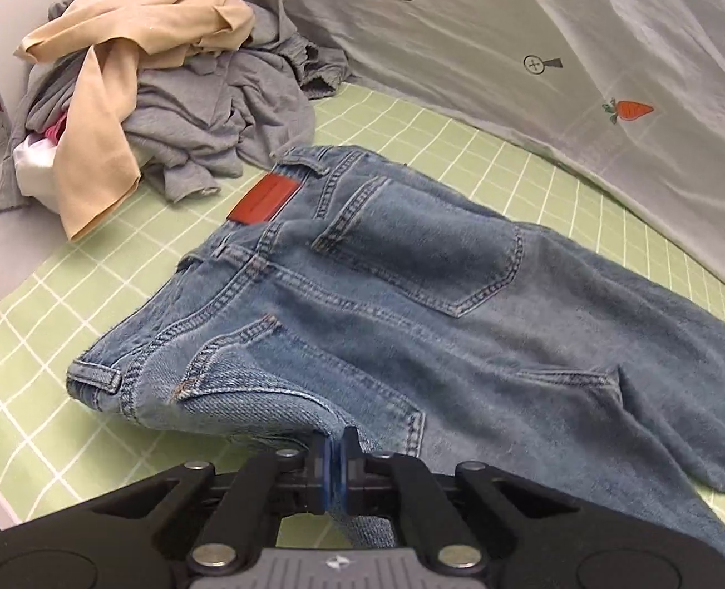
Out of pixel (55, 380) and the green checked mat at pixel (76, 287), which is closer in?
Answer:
pixel (55, 380)
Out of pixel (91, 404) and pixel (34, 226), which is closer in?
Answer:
pixel (91, 404)
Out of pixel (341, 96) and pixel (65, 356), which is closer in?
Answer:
pixel (65, 356)
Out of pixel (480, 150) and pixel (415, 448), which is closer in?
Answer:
pixel (415, 448)
